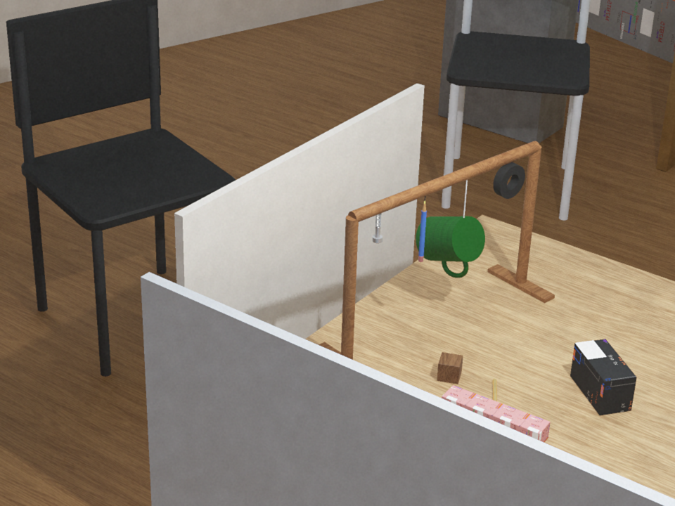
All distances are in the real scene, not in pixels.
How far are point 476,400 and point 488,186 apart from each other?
7.378 feet

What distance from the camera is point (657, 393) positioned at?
8.310ft

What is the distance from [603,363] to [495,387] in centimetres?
20.1

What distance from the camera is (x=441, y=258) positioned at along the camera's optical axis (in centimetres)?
267.8

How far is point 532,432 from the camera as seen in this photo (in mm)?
2364

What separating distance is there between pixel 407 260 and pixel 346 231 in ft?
2.91

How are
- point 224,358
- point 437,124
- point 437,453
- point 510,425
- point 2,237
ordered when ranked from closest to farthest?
point 437,453 < point 224,358 < point 510,425 < point 2,237 < point 437,124

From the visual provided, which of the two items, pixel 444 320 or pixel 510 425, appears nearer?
pixel 510 425

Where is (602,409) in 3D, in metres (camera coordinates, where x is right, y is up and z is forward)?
(0.473, -0.280, 2.461)

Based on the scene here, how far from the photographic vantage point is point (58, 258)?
13.500ft

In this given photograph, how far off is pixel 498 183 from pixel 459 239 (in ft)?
0.43

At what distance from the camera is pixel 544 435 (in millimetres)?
2382

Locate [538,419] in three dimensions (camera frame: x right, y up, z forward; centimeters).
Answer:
(35.0, -28.9, 239.2)

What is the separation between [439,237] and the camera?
264.6cm

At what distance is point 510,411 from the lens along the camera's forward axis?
2410 mm

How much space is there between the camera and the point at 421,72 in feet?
17.98

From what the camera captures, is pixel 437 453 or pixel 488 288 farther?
pixel 488 288
